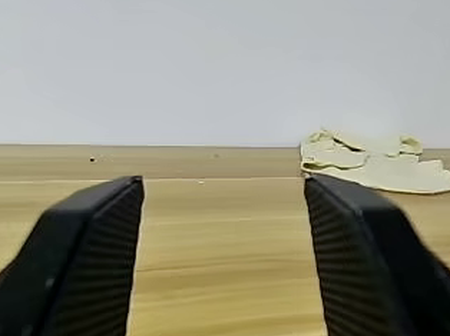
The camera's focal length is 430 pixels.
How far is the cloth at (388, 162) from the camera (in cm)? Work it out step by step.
Real span ≈ 20.9 cm
Endpoints: (302, 155), (443, 167)
Span in pixels = √((443 − 302)² + (167 − 155)²) = 142 px
Distance from the camera = focal length × real span ÷ span in pixels = 430 × 20.9 ÷ 142 = 63.3 cm
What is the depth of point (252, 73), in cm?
66.6
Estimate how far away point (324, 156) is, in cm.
65.2
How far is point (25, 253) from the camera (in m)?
0.065
